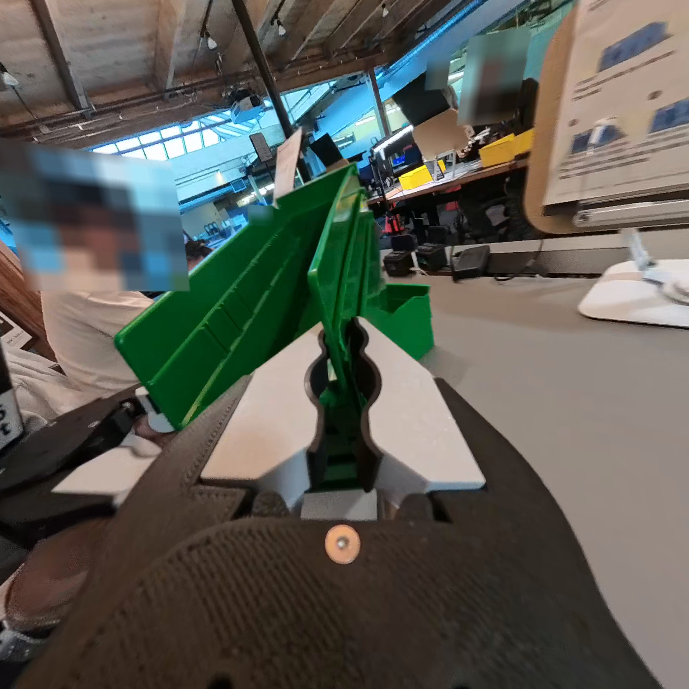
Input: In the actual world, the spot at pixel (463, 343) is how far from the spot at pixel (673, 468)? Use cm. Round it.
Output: 25 cm
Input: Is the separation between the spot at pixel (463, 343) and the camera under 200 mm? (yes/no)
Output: no
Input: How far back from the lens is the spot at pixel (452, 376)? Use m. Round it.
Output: 0.40 m
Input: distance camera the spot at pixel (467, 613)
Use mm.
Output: 42 mm
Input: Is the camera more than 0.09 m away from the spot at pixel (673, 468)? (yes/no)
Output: yes
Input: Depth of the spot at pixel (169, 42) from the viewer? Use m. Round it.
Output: 3.80 m
